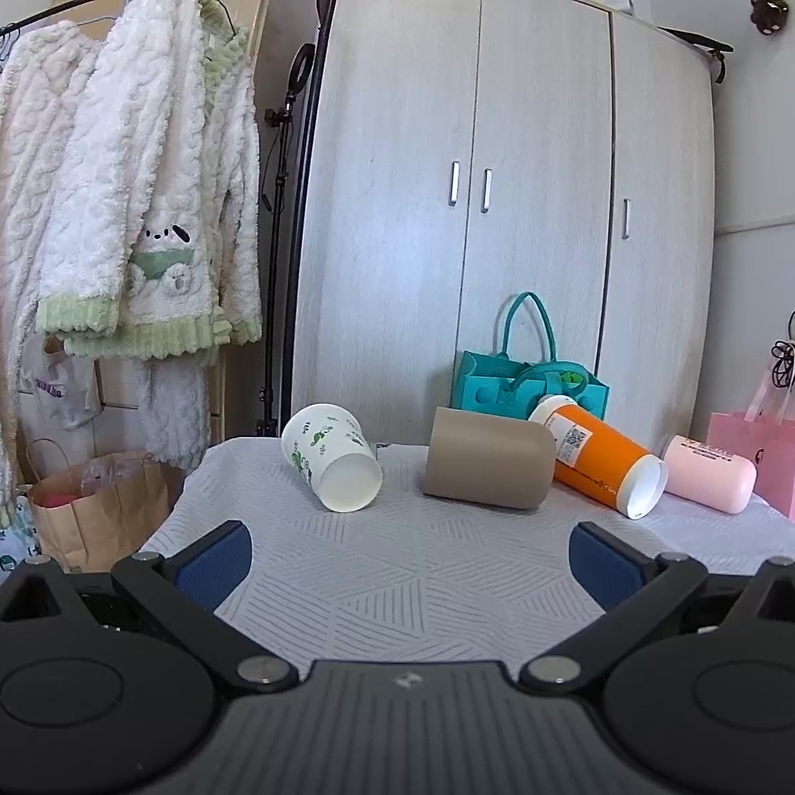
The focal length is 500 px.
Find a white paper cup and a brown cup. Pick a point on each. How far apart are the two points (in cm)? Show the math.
White paper cup: at (323, 441), depth ~ 37.6 cm
Brown cup: at (482, 459), depth ~ 38.7 cm
Gap across the image ~ 12.4 cm
Depth gap = 38.7 - 37.6 = 1.1 cm
Distance = sqrt(gap across the image**2 + depth gap**2) = sqrt(12.4**2 + 1.1**2) = 12.4 cm
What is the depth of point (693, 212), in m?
1.052
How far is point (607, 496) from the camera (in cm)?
40.8
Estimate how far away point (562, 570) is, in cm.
31.0
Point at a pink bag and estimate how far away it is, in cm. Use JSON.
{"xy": [777, 445], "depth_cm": 79.2}
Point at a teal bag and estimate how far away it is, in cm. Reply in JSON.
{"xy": [497, 385], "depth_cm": 86.6}
